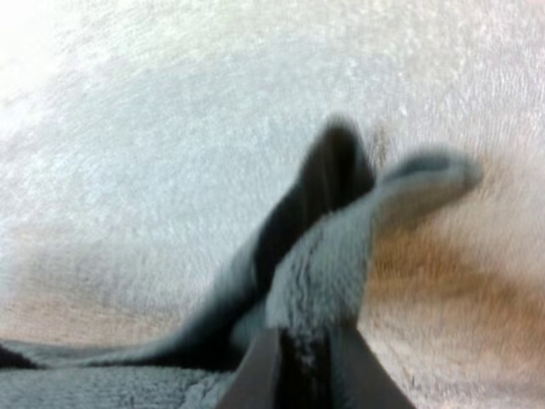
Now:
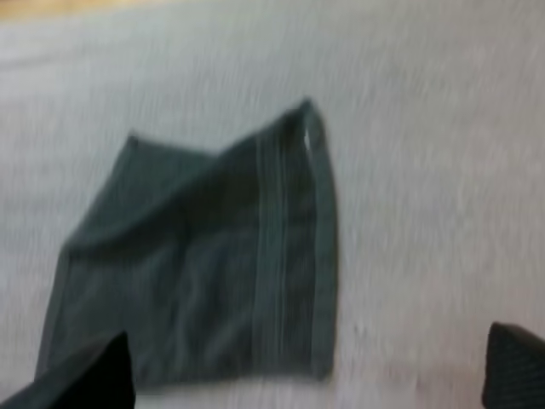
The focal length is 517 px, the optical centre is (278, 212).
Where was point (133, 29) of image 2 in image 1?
out of view
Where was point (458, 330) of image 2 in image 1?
out of view
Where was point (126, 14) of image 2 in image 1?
out of view
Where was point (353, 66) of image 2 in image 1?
out of view
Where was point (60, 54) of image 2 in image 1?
out of view
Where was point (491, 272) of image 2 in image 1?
out of view
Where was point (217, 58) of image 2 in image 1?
out of view
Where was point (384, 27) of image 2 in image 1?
out of view
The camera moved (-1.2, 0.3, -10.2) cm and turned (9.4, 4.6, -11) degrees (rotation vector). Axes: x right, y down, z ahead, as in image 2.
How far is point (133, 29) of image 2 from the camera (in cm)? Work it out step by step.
Match in image 1: out of view, so can't triangulate
Estimated depth: about 57.2 cm
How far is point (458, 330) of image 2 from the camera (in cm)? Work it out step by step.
Match in image 1: out of view, so can't triangulate
Estimated depth: about 36.9 cm
